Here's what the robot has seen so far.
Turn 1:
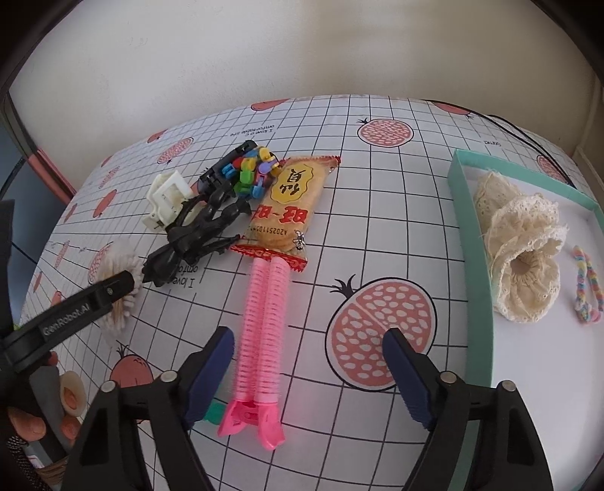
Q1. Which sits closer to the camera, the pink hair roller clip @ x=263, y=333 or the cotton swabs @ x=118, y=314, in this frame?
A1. The pink hair roller clip

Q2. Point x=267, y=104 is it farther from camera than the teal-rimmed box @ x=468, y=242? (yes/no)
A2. Yes

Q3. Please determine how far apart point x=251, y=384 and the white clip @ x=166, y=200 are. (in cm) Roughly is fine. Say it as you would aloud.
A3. Sixteen centimetres

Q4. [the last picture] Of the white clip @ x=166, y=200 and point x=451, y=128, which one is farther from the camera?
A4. Point x=451, y=128

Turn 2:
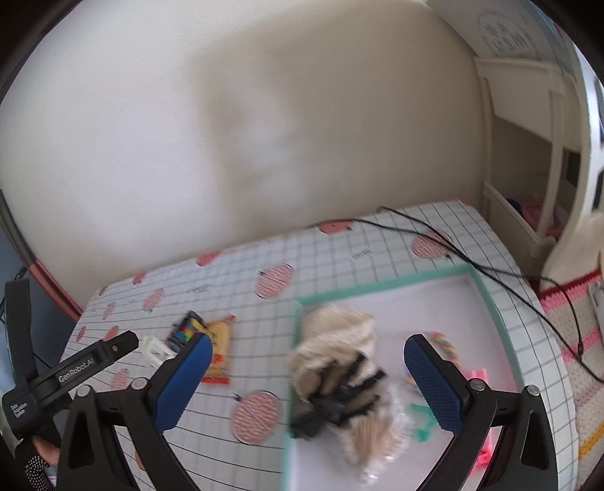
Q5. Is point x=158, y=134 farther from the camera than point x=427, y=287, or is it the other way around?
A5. Point x=158, y=134

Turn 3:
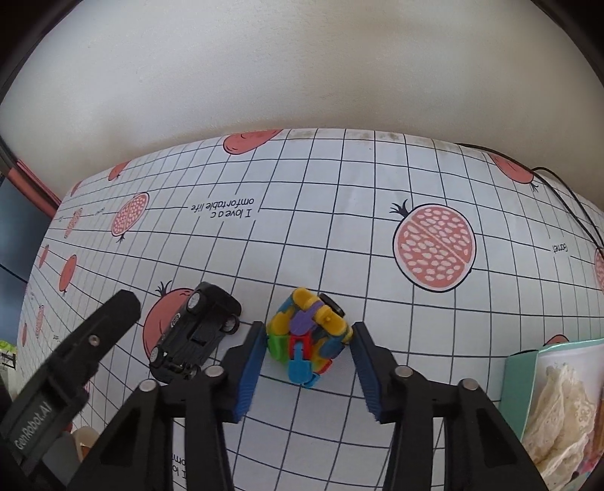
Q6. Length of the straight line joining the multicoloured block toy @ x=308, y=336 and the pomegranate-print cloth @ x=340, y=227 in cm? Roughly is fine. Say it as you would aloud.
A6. Eight centimetres

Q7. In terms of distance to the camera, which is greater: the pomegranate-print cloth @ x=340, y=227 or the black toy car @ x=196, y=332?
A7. The pomegranate-print cloth

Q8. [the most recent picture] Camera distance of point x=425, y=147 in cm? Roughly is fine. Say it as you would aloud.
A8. Eighteen centimetres

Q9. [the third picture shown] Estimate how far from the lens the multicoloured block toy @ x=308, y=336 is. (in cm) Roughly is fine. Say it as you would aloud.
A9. Ten centimetres

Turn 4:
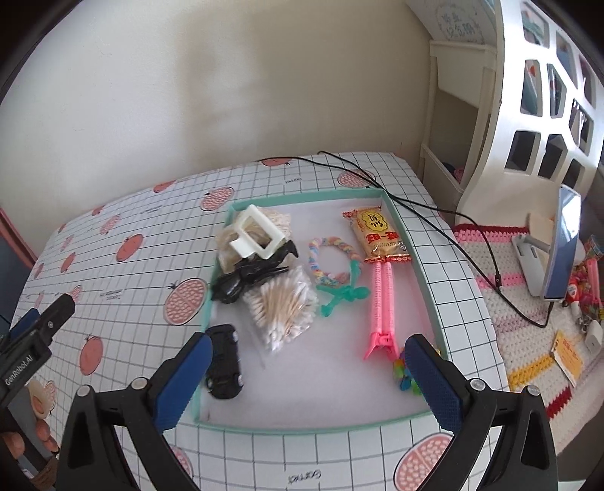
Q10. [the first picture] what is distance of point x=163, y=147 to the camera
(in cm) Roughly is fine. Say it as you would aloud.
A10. Thirty-four centimetres

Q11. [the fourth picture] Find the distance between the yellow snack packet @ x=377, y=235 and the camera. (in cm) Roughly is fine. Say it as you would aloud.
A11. Twenty-six centimetres

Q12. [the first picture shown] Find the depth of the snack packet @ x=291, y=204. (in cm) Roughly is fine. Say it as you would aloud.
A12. Fifteen centimetres

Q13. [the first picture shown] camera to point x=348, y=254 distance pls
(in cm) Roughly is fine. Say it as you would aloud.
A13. Fifteen centimetres

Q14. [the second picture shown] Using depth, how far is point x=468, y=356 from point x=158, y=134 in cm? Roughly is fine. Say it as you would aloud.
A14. Sixty-six centimetres

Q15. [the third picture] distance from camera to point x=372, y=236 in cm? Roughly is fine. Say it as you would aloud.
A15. Fifteen centimetres

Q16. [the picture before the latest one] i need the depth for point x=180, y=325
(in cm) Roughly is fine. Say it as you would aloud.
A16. Twelve centimetres

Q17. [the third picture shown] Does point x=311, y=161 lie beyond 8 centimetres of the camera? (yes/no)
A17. Yes

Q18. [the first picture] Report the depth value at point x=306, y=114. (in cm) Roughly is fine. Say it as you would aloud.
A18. Twenty-seven centimetres

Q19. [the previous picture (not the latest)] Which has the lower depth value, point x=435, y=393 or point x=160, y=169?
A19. Point x=435, y=393

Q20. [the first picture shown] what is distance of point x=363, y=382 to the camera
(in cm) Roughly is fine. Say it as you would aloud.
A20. Eleven centimetres

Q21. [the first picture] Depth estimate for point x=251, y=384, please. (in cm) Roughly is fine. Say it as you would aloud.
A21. Ten centimetres

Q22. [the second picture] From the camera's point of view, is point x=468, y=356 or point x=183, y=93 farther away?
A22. Point x=183, y=93

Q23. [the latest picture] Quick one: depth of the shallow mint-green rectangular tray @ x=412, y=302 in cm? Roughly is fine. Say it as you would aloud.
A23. Twenty-four centimetres

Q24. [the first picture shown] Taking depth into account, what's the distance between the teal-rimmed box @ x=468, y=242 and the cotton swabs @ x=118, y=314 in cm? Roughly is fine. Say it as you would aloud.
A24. Twenty-eight centimetres

